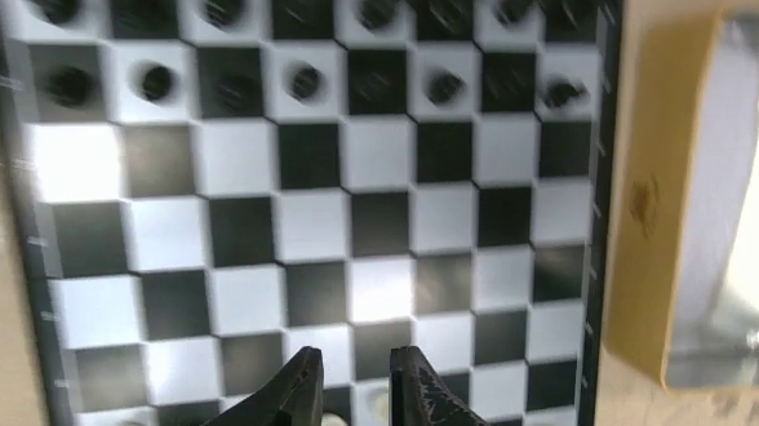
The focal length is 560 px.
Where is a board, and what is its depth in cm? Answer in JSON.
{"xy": [310, 129], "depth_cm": 24.3}
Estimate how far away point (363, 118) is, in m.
0.25
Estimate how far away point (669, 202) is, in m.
0.27
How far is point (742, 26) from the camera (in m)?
0.29
